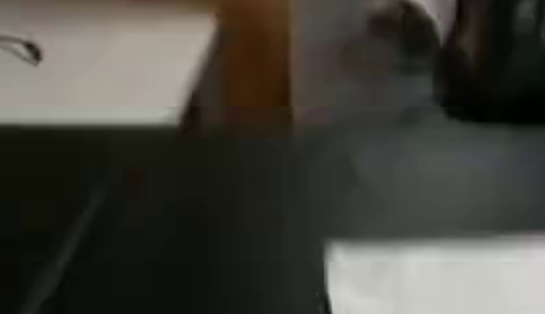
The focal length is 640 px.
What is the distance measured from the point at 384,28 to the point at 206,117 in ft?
9.53

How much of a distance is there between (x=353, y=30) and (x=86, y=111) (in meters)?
3.35

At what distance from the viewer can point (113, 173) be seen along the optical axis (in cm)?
61.8

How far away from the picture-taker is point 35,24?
1.10 m

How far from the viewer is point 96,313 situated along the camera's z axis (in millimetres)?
442

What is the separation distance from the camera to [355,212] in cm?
54.2

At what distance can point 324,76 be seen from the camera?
10.647ft

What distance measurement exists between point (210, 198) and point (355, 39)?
3.36m

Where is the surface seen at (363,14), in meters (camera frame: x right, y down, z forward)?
(0.618, -0.945, 4.272)

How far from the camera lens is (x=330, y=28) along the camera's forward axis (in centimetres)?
401.3

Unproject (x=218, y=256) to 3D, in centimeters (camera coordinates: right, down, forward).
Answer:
(-3.9, 7.6, 49.3)

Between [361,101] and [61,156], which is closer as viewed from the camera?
[61,156]

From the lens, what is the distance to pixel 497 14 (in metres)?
1.58

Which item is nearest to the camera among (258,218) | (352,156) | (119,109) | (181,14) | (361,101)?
(258,218)

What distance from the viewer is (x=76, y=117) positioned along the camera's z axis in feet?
2.49

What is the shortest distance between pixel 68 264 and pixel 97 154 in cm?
17.8

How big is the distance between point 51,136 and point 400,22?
11.593ft

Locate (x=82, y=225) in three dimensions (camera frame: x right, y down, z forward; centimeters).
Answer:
(-15.0, 5.6, 53.8)

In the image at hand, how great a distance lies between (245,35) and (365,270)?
82.2cm

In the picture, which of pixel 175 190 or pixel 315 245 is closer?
pixel 315 245

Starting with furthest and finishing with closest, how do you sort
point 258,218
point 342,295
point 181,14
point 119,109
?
point 181,14 → point 119,109 → point 258,218 → point 342,295

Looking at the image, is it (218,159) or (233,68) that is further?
(233,68)

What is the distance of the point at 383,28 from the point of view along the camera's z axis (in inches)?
156.90
